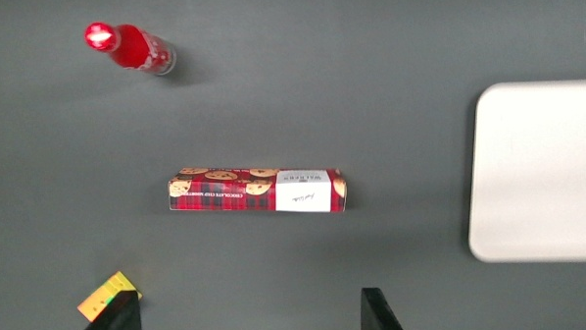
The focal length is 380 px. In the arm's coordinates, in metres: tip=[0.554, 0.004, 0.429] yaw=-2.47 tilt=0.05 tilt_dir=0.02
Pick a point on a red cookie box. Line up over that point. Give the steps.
Red cookie box: at (256, 190)
Spot straight below the gripper: (277, 165)
Offset right in the image ≈ -0.025 m
Offset up in the image ≈ -0.020 m
Image right, in the arm's axes = (cos(yaw), sin(yaw)) = (cos(-2.47), sin(-2.47)) = (-0.783, -0.622)
Image up, in the arm's axes = (-sin(yaw), cos(yaw)) = (0.622, -0.783)
Move = offset right × image right + offset up × image up = -0.025 × (-0.783, -0.622) + (-0.020) × (0.622, -0.783) = (0.007, 0.031) m
Target = tip + move = (0.554, 0.004) + (0.007, 0.031) = (0.561, 0.035) m
Length of the move = √(0.007² + 0.031²) = 0.032 m
Lined up already (within 0.02 m)? 0.032 ≥ 0.02, so no
